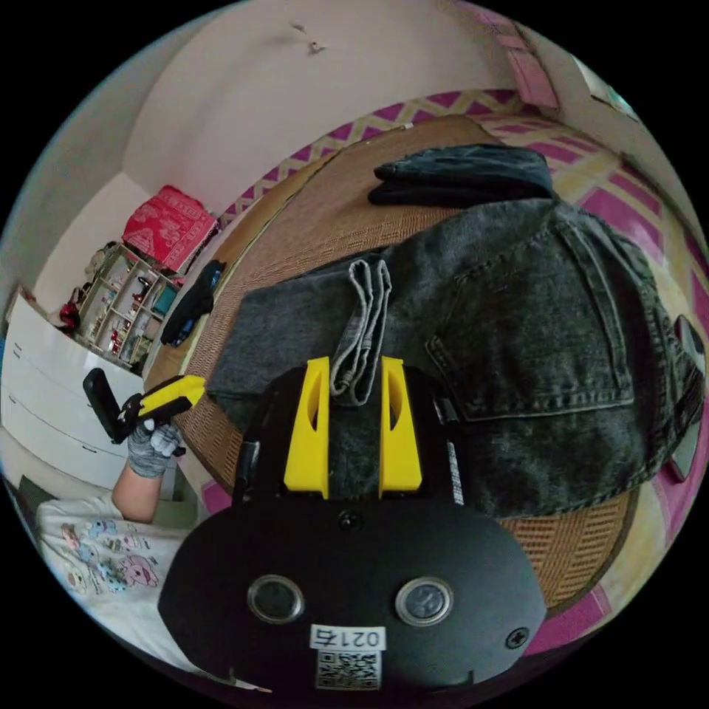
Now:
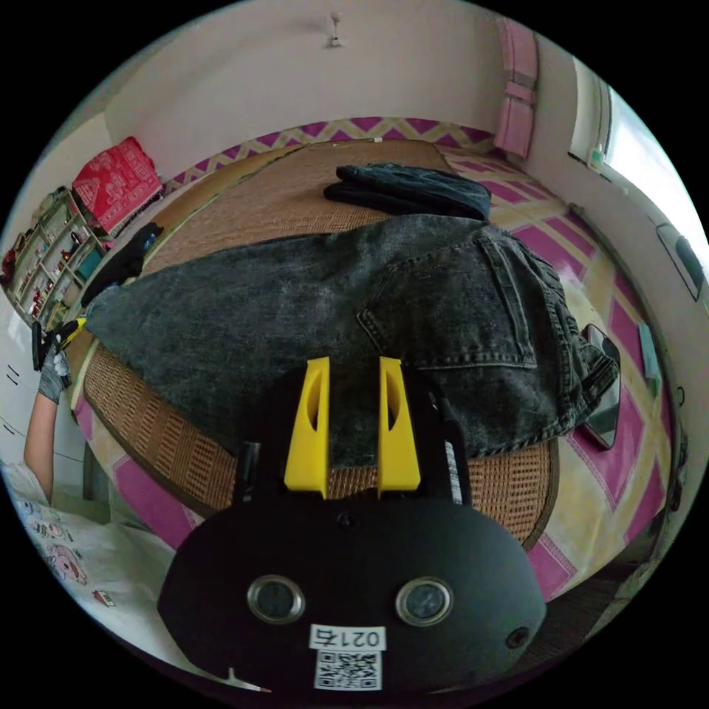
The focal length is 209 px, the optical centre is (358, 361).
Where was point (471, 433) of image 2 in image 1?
[550, 494]
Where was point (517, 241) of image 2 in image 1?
[596, 219]
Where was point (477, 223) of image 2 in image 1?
[547, 203]
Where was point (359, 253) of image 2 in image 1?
[419, 269]
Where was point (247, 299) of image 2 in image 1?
[310, 337]
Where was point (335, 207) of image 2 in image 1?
[384, 212]
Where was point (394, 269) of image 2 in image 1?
[462, 281]
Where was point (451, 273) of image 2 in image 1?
[532, 280]
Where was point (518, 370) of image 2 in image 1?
[614, 410]
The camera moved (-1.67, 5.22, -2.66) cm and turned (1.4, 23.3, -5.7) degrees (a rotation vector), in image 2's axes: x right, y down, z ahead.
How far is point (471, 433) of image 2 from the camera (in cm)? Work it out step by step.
Same point in image 1: (550, 494)
Lens distortion: too large to triangulate
Estimated depth ≈ 17.7 cm
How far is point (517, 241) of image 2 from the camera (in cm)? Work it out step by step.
Same point in image 1: (596, 219)
Lens distortion: too large to triangulate
Estimated depth ≈ 24.3 cm
